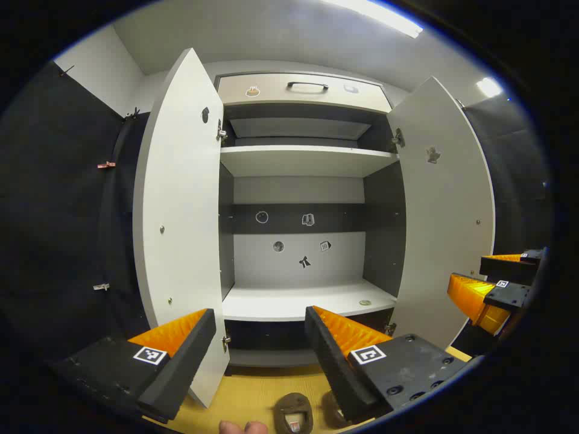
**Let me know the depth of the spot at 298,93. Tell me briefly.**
Around 0.468 metres.

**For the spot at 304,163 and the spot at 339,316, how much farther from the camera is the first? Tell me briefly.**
Around 0.429 metres, I think.

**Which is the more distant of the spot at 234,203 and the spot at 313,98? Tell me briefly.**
The spot at 234,203 is farther.

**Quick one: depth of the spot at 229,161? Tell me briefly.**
0.508 metres from the camera.

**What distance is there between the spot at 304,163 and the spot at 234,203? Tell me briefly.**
It comes to 0.301 metres.

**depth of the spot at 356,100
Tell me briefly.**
Maybe 0.483 metres.

